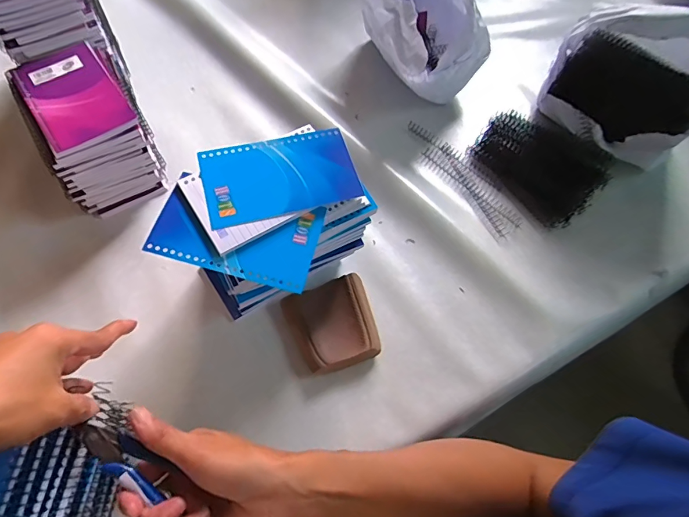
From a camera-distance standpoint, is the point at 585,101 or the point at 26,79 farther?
the point at 585,101

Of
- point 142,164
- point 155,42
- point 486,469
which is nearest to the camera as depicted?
point 486,469

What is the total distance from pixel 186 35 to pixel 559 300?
63.4cm

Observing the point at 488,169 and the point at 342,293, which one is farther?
the point at 488,169

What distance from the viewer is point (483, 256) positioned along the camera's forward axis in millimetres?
496

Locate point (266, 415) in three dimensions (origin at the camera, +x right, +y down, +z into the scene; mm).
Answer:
(-77, 156, 417)

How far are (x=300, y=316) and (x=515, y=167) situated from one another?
34.1 cm

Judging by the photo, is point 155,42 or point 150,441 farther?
point 155,42

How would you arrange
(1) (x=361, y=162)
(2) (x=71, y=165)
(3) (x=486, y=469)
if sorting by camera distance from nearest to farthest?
(3) (x=486, y=469), (2) (x=71, y=165), (1) (x=361, y=162)

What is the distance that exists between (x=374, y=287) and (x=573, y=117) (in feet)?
1.149

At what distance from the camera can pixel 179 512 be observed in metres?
0.283

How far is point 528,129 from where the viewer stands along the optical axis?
1.844 feet

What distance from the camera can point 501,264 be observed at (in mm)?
495

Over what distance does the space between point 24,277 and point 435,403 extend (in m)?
0.471

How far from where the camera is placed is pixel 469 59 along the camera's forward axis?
0.544 meters

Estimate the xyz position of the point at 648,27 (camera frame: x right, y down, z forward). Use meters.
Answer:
(0.338, -0.256, 0.465)

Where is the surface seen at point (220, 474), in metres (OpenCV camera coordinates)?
(-0.084, 0.147, 0.285)

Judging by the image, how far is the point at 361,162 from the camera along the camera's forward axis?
540mm

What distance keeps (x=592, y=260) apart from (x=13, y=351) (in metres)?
0.568

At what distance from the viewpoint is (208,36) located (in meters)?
0.620

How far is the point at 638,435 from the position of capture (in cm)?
30.2

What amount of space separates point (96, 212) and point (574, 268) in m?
0.574

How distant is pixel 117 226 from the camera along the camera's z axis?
0.498 meters
